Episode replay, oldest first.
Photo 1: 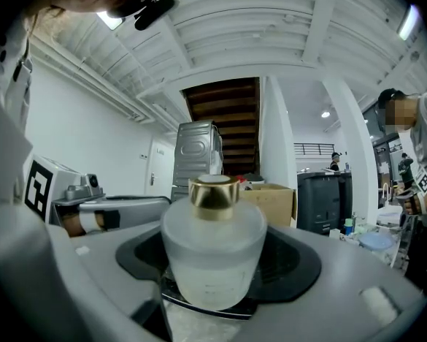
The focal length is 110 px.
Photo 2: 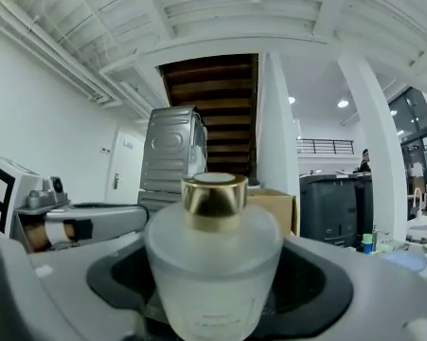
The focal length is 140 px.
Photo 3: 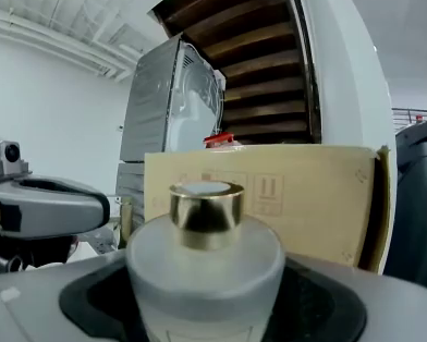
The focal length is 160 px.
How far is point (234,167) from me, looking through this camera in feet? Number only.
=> 0.9
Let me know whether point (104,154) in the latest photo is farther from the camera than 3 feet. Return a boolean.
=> True
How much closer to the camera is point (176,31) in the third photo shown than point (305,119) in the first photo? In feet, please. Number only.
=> 10.3
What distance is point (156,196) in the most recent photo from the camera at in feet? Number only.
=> 1.3
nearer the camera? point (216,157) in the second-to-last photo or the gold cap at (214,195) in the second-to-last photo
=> gold cap at (214,195) in the second-to-last photo
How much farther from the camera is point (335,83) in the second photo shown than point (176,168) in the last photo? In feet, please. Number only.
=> 10.2
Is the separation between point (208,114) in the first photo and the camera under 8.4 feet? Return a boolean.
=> True
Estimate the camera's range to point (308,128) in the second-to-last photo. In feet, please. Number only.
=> 19.1
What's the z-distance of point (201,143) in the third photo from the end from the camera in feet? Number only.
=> 4.1
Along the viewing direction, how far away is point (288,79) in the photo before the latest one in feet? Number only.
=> 12.7
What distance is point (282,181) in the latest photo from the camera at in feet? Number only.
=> 0.8
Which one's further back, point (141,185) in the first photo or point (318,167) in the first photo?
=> point (318,167) in the first photo
